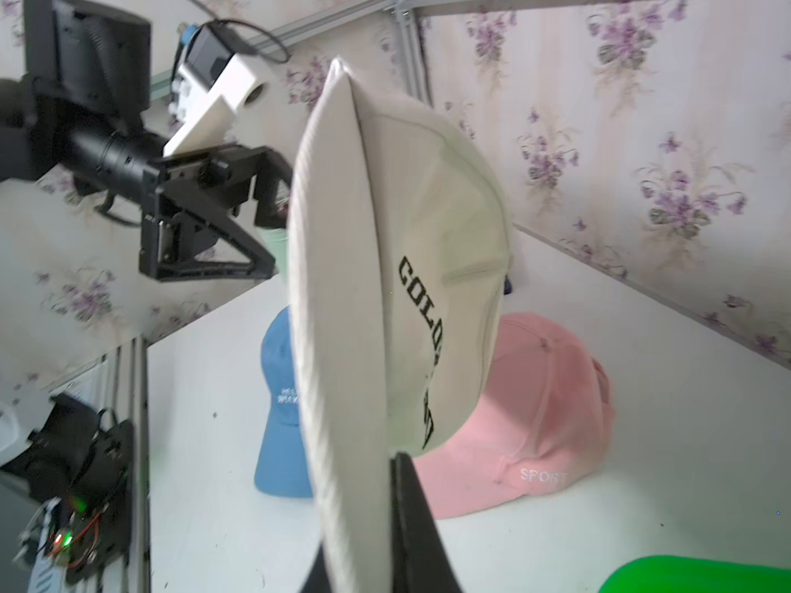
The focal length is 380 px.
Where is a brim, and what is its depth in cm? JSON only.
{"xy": [282, 476], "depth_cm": 44.4}
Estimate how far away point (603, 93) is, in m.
0.511
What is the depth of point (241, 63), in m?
0.238
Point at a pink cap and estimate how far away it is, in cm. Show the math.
Pixel: (531, 440)
Edge pixels: (477, 511), (581, 340)
Apparent size = √((581 − 477)² + (511 − 340)²) = 200 px
True size ≈ 19.8 cm
Distance from the camera = focal length × true size / apparent size = 380 × 19.8 / 200 = 37.6 cm
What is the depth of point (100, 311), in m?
0.724
